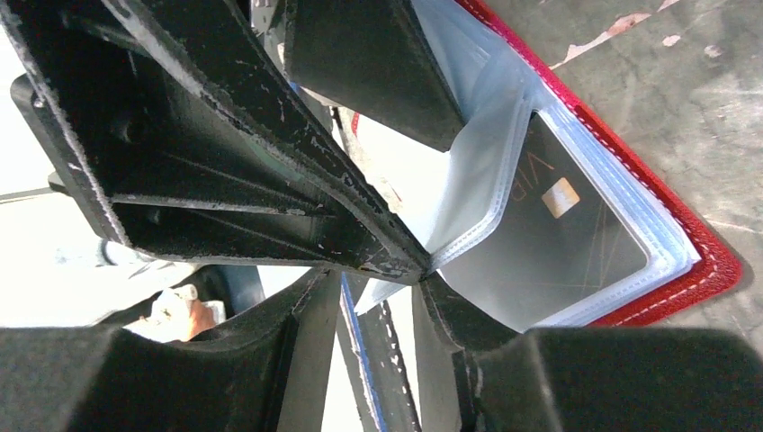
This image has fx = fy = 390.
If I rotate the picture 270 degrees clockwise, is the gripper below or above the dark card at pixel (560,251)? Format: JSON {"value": "below"}
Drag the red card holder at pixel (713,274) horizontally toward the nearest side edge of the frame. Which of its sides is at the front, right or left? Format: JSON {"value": "right"}
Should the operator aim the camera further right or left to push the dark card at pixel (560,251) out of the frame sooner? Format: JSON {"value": "left"}
